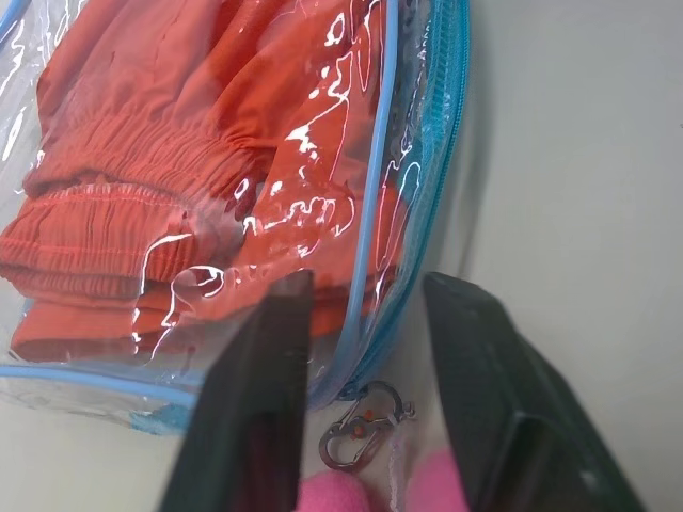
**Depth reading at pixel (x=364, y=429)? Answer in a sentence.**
I'd say 14.1 centimeters.

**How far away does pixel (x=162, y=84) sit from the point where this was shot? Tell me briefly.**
Depth: 15.6 centimeters.

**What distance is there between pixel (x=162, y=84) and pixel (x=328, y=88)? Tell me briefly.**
About 6.8 centimeters apart.

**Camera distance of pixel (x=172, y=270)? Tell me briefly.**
About 12.9 centimeters.

